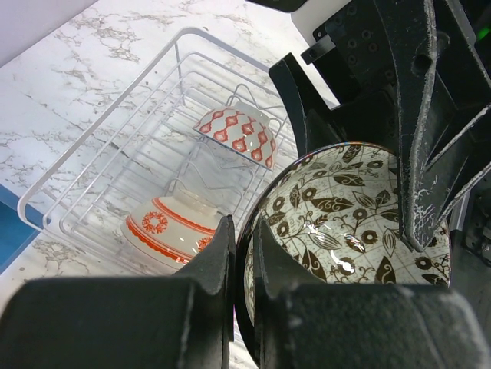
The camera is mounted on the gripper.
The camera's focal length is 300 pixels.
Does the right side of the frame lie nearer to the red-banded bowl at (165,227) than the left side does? No
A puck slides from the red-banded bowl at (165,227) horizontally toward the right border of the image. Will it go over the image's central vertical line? Yes
